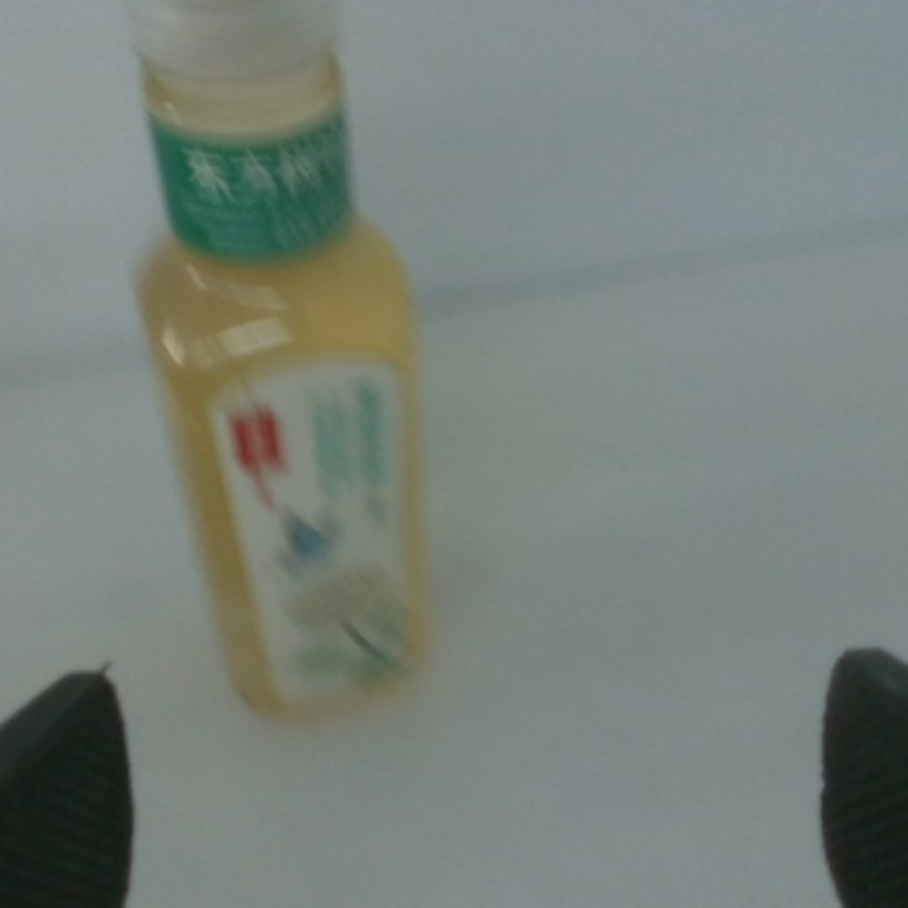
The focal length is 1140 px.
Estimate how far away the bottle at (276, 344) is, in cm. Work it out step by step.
Actual size ≈ 6.0 cm
Edge pixels: (159, 372), (412, 313)
Size in the image = √((412 - 159)² + (372 - 313)²) = 260 px
Distance = focal length × actual size / size in the image = 1140 × 6.0 / 260 = 26.3 cm
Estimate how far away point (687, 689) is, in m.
0.343
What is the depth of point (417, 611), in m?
0.333
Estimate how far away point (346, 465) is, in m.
0.267
